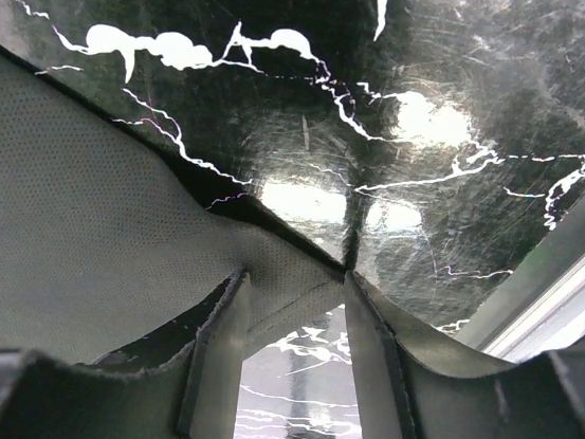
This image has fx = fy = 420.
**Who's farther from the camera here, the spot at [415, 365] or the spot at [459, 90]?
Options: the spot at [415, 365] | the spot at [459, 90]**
the spot at [459, 90]

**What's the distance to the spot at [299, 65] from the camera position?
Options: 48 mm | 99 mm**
99 mm

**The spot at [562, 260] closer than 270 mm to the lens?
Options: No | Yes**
Yes

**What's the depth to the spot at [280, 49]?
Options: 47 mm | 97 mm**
97 mm

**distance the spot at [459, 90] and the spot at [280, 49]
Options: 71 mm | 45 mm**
45 mm

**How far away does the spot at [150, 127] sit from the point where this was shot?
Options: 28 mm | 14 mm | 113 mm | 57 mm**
113 mm

